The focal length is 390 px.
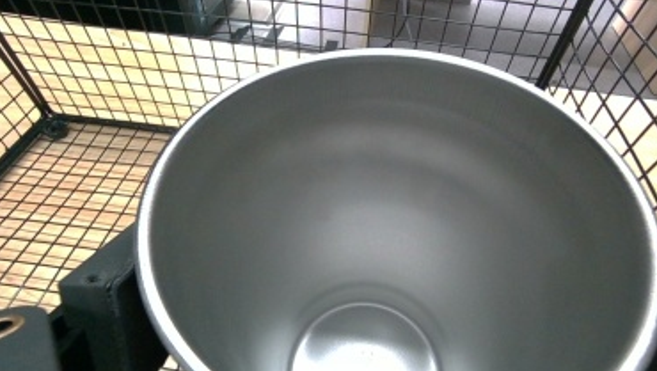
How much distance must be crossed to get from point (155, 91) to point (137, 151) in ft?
0.23

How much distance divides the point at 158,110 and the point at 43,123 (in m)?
0.08

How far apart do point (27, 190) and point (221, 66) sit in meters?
0.17

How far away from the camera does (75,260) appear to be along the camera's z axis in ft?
0.71

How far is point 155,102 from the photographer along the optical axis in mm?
281

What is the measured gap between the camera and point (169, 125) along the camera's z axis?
0.923 ft

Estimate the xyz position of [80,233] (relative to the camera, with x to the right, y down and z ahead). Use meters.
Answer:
(-0.143, 0.028, 0.228)

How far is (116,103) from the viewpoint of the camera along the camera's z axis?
304mm

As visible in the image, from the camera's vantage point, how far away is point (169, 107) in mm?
304

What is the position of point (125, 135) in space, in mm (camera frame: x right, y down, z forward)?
(-145, -35, 280)

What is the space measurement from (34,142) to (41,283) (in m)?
0.12

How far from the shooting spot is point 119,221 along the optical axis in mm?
233

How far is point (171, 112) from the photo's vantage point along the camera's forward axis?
0.984ft

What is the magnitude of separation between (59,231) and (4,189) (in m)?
0.06

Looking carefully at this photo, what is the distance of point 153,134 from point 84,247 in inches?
3.69

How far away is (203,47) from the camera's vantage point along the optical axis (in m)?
0.36

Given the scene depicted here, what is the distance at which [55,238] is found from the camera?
0.23m

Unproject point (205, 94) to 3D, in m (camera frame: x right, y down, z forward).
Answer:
(-0.098, -0.072, 0.312)
